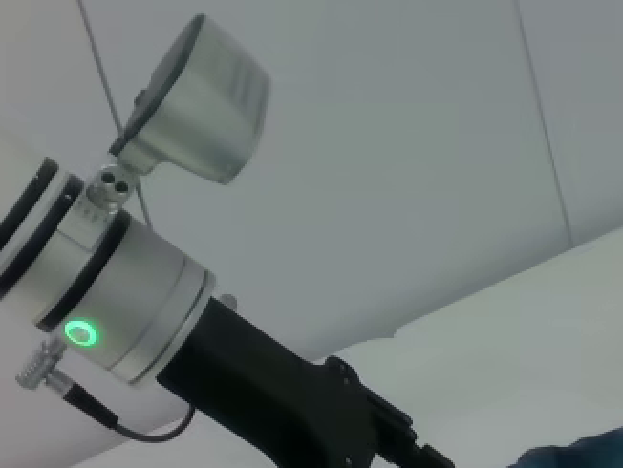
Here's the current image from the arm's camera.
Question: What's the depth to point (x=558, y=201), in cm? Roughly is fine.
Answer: 108 centimeters

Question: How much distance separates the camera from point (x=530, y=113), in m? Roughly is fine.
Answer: 1.05 meters

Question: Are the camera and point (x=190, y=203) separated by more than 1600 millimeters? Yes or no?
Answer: No

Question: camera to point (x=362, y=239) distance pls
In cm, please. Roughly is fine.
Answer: 99 centimeters

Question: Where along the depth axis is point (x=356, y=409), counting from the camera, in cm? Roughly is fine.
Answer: 53 centimeters

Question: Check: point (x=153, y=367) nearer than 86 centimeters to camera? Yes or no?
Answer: Yes

